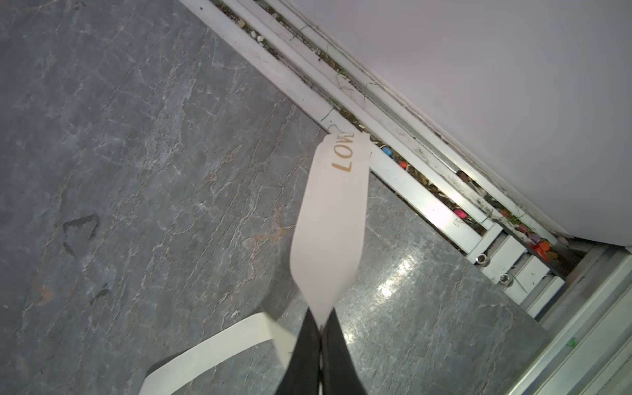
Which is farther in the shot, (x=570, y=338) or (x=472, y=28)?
(x=570, y=338)

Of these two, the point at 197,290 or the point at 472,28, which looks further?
the point at 197,290

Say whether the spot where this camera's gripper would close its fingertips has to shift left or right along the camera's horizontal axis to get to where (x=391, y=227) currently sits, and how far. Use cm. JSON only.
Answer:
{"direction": "right", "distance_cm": 6.9}

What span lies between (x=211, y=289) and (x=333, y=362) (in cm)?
19.9

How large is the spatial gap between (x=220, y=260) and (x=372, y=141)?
0.191 meters

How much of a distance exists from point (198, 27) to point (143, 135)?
0.370 feet

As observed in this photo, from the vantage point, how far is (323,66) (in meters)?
0.253

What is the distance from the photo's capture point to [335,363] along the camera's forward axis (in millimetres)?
62

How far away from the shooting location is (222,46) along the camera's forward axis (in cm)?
21.5

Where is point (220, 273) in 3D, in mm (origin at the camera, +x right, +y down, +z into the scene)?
(-97, 76, 219)

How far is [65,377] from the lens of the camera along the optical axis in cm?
23.1

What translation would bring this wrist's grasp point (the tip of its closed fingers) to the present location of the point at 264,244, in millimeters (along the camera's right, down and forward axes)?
(-52, -2, 122)

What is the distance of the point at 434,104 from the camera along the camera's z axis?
22.7 cm

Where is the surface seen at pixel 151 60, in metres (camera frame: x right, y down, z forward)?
(-0.167, -0.121, 0.220)

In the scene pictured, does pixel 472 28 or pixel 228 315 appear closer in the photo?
pixel 472 28

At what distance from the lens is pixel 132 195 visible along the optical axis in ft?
0.732

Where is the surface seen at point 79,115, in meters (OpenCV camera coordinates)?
(-0.243, -0.072, 0.225)

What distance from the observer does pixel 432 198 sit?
8.83 inches

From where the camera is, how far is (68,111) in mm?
226

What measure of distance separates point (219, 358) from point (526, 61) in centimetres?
33.4

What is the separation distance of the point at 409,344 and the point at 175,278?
237mm

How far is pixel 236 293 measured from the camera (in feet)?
0.718

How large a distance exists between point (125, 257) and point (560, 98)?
1.234ft

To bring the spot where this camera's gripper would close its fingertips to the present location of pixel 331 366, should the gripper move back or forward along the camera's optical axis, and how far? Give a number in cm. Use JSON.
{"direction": "back", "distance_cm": 3.3}

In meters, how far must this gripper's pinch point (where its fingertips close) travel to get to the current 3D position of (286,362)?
0.166
